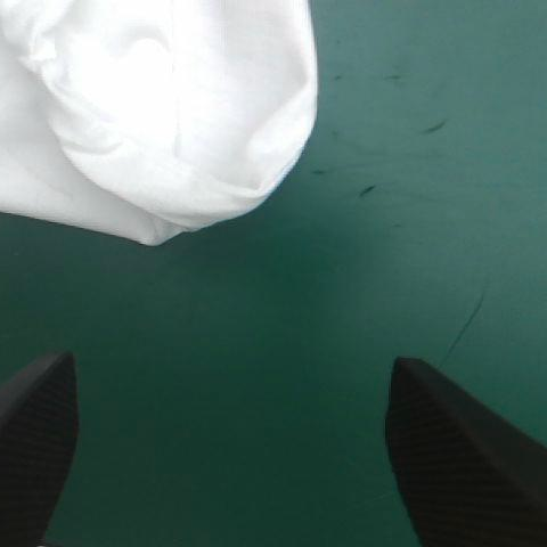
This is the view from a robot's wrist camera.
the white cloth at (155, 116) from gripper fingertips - 11.4 cm.
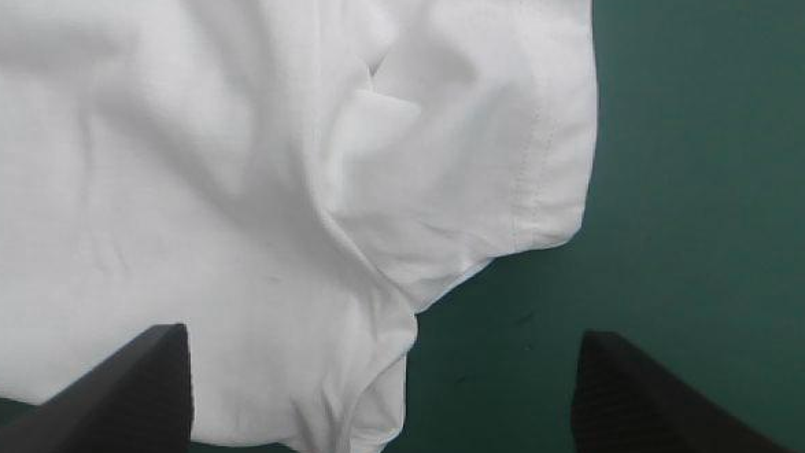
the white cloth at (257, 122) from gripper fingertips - 13.4 cm.
